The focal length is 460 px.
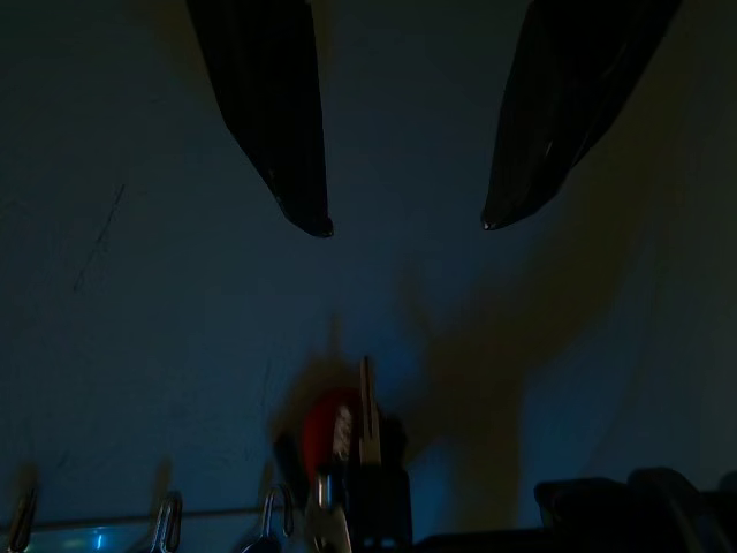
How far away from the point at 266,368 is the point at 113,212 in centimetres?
8.1

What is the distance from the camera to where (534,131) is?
0.079m

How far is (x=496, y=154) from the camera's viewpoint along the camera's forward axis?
9.5 cm

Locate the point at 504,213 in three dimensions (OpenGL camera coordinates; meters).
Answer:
(0.028, 0.014, -0.093)

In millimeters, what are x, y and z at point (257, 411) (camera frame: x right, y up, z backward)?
(-45, -52, -186)

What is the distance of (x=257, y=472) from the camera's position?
18.6 centimetres

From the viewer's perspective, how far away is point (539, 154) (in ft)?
0.262

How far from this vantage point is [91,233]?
0.497 feet

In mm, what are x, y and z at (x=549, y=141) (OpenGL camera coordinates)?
(31, 24, -77)

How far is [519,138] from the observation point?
84mm

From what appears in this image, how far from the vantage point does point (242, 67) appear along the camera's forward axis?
6.8cm

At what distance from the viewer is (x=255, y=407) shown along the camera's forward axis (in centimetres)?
18.5

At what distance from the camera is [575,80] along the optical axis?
0.070 meters
